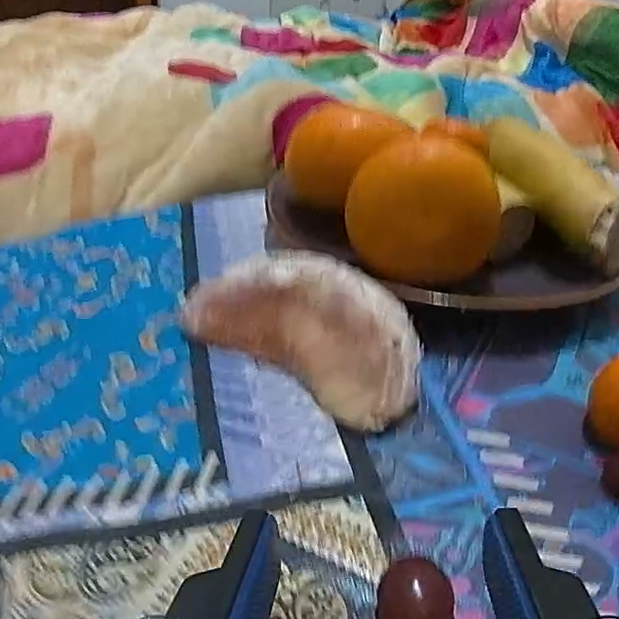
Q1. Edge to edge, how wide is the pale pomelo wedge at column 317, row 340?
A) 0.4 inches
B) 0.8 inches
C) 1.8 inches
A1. C) 1.8 inches

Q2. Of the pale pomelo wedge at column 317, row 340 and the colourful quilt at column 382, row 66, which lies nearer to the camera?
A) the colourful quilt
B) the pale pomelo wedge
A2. B) the pale pomelo wedge

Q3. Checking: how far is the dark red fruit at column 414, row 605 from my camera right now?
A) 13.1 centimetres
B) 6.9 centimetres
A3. A) 13.1 centimetres

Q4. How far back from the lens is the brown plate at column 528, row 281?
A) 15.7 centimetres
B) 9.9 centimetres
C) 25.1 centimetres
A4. C) 25.1 centimetres

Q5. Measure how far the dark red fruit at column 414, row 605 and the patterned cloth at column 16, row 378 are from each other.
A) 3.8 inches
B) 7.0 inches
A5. B) 7.0 inches

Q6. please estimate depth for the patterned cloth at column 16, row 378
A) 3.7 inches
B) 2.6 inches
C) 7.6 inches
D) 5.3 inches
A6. C) 7.6 inches

